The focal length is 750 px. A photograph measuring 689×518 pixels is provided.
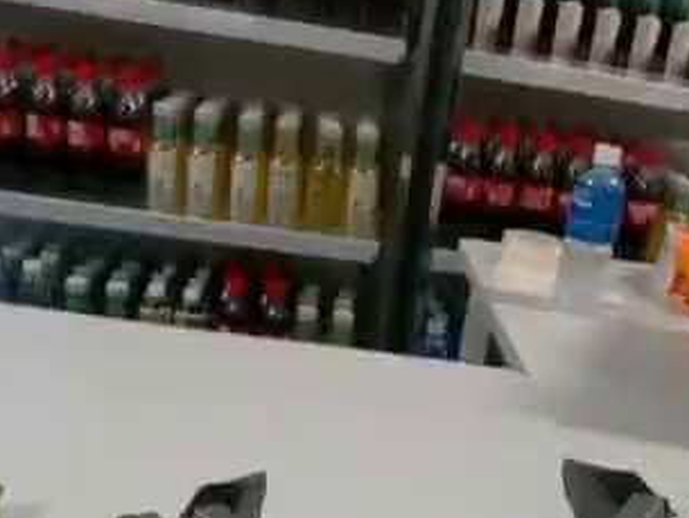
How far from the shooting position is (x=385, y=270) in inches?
53.22

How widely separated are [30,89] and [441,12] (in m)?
0.73

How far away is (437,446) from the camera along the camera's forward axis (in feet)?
1.75

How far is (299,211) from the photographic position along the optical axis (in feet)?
4.64

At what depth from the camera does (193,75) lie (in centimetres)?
165.3

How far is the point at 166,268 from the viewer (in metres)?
1.56

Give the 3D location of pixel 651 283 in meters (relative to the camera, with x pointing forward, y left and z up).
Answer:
(1.132, -0.479, -0.039)

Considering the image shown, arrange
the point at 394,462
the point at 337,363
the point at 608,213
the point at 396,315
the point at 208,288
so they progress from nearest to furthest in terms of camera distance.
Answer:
the point at 394,462
the point at 337,363
the point at 608,213
the point at 396,315
the point at 208,288

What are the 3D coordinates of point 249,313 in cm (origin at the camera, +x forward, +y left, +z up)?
(143.8, 17.7, -10.6)

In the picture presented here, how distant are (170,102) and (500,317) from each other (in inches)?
32.12

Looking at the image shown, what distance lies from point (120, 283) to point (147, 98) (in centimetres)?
34.5

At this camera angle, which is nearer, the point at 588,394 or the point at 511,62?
the point at 588,394

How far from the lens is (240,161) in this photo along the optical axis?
54.89 inches

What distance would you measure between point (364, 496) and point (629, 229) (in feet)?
3.72

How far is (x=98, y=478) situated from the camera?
44.3 cm

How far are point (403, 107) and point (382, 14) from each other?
22.6cm

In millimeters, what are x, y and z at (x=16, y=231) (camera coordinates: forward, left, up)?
(1625, 680, 52)

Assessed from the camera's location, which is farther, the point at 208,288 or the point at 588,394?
the point at 208,288

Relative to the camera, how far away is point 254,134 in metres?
1.39

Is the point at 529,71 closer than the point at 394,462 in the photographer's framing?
No

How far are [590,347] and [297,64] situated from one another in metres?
1.07

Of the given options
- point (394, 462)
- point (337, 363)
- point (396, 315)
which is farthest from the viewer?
point (396, 315)

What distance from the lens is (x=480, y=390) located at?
643mm
